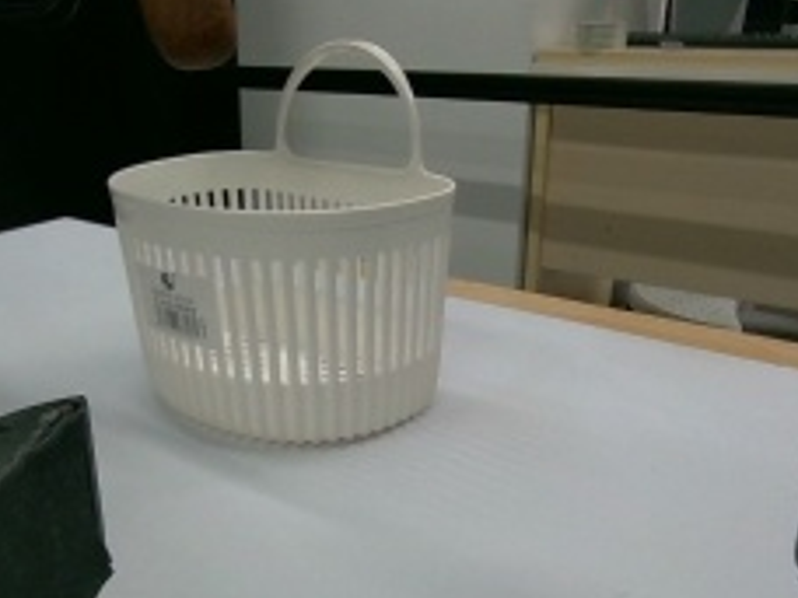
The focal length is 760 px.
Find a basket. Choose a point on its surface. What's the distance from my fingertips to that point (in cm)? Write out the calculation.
Where the fingertips would meet: at (443, 421), depth ≈ 11.2 cm
Basket: at (285, 246), depth ≈ 28.0 cm
Forward = object depth - fingertip depth = 28.0 - 11.2 = 16.8 cm
Right of the fingertips ≈ -4.5 cm
Down from the fingertips ≈ -5.4 cm
Distance = √(forward² + right² + down²) = √(16.8² + (-4.5)² + (-5.4)²) = 18.2 cm
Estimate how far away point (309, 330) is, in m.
0.30
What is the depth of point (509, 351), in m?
0.42
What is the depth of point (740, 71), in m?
1.20
